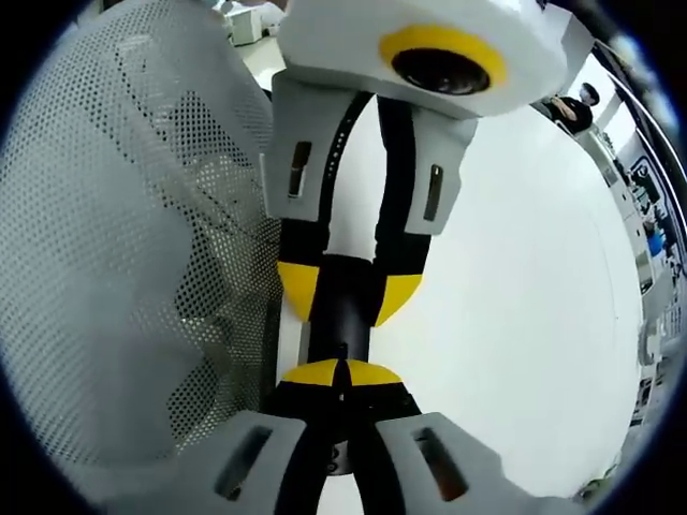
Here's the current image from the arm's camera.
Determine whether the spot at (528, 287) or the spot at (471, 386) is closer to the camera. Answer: the spot at (471, 386)
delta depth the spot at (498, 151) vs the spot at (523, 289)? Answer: 82 millimetres
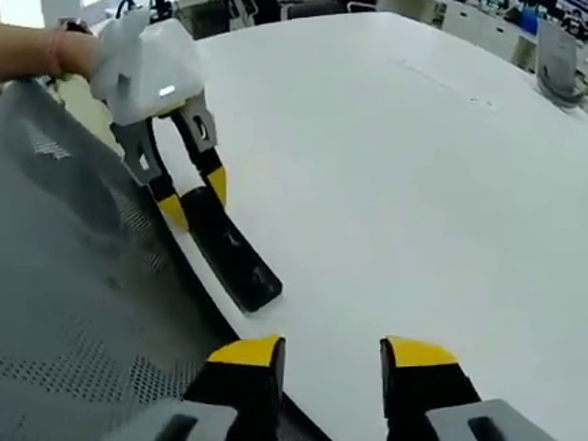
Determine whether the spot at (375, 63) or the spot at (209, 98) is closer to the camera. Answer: the spot at (209, 98)
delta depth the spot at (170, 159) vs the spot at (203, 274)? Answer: 106 millimetres
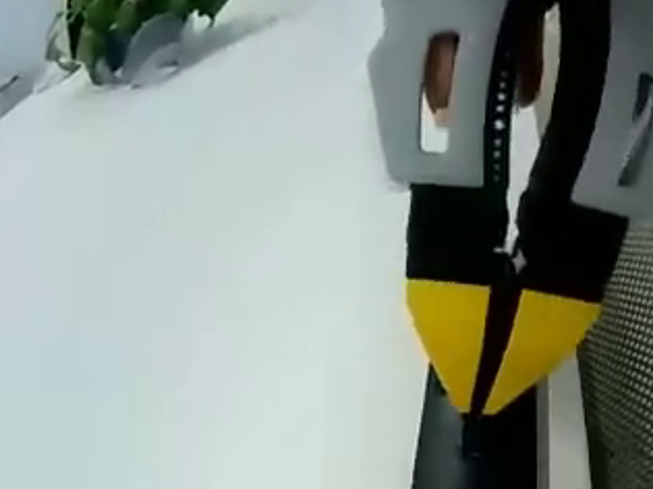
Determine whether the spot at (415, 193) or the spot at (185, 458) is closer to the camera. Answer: the spot at (415, 193)
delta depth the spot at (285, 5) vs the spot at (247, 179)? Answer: 589 millimetres
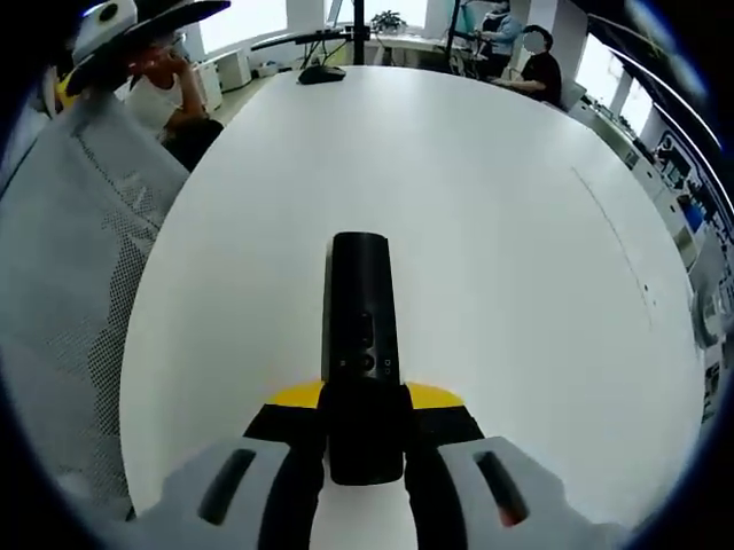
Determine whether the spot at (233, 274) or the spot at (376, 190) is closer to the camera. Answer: the spot at (233, 274)
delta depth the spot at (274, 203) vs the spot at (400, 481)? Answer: 108 millimetres
